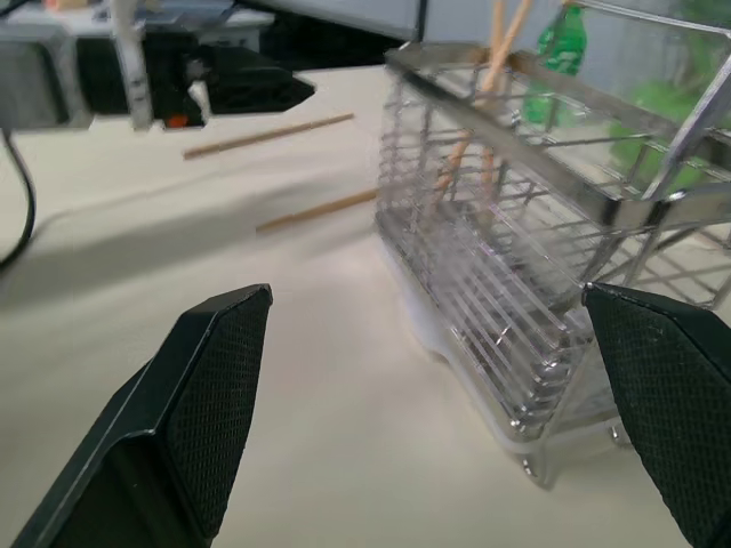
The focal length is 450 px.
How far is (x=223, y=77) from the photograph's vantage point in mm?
280

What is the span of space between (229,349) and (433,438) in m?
0.17

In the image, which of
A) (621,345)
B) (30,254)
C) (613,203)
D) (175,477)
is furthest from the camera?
(30,254)

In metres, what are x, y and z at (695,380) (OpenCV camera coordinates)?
(0.050, 0.016, 0.066)

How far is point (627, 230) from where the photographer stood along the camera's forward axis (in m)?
0.14

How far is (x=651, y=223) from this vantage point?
0.14 meters

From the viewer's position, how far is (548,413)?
21.0 centimetres

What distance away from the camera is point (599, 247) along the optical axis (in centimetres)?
15.2

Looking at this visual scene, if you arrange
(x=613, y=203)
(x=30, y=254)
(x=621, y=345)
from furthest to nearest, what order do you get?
1. (x=30, y=254)
2. (x=613, y=203)
3. (x=621, y=345)

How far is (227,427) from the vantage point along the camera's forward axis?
74 mm

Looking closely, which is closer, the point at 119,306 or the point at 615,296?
the point at 615,296

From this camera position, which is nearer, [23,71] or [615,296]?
[615,296]

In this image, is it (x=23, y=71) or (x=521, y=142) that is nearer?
(x=521, y=142)

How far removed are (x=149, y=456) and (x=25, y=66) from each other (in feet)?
0.89

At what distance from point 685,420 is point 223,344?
74 mm

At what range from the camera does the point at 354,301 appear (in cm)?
30.7

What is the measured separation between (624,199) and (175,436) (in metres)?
0.13

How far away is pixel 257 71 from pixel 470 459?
263mm

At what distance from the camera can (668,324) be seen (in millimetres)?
73

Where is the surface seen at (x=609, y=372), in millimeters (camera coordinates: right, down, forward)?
(51, 21, 92)

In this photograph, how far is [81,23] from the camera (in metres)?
0.25

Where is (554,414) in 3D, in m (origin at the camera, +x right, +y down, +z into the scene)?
(0.091, 0.067, 0.210)

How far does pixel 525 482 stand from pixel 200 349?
194mm
